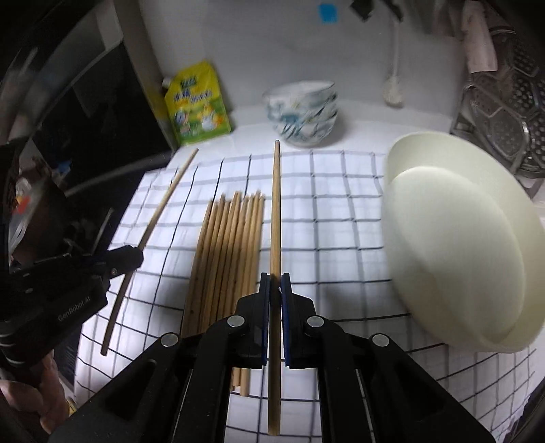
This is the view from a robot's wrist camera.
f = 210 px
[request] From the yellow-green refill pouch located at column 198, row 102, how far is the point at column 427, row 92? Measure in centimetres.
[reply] roughly 50.1 centimeters
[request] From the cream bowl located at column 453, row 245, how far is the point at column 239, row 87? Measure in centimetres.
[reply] roughly 45.0 centimeters
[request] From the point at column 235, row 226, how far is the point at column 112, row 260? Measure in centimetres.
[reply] roughly 15.4 centimeters
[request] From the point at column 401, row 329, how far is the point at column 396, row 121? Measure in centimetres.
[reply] roughly 42.3 centimeters
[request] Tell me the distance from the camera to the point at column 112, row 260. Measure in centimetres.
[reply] roughly 12.4 centimeters
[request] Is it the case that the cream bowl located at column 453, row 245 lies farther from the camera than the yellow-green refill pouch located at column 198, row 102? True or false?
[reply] false
